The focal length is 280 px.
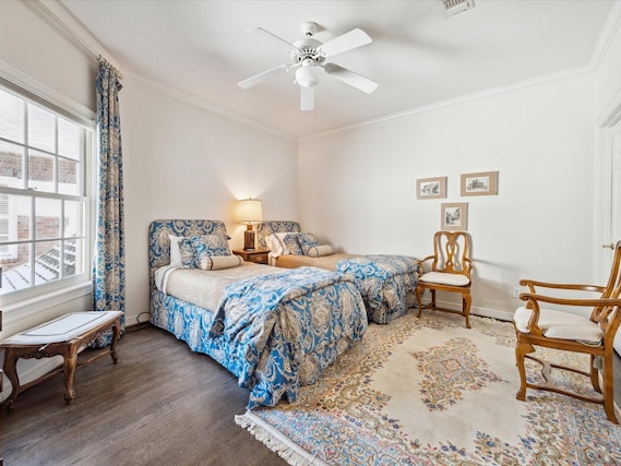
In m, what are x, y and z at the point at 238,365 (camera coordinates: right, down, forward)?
(-0.53, 0.97, 2.05)

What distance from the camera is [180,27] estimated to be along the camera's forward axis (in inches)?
91.4

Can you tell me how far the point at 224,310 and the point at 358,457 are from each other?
128 cm

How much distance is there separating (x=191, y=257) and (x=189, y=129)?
1716 mm

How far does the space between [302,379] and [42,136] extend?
282cm

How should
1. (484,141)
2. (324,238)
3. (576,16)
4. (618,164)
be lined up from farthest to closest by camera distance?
(324,238) > (484,141) > (618,164) > (576,16)

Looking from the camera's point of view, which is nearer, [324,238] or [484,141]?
[484,141]

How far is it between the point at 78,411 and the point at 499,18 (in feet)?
13.5

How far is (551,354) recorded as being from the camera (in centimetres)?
258

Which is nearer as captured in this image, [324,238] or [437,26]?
[437,26]

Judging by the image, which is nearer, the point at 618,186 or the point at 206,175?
the point at 618,186

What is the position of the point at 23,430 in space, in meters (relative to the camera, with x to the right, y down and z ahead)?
(-1.66, 1.14, 1.59)

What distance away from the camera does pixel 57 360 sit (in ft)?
7.53

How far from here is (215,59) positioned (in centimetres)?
279

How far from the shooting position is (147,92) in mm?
3235

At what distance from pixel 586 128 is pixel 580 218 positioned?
3.13 feet

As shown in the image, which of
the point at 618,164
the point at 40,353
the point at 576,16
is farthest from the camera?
the point at 618,164

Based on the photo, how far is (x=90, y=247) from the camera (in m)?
2.73

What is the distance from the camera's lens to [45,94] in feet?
7.05

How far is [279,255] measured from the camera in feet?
14.3

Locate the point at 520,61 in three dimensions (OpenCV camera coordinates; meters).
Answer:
(2.11, -1.73, 2.87)

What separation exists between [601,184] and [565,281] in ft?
3.45

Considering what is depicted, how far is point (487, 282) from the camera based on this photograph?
11.7 ft
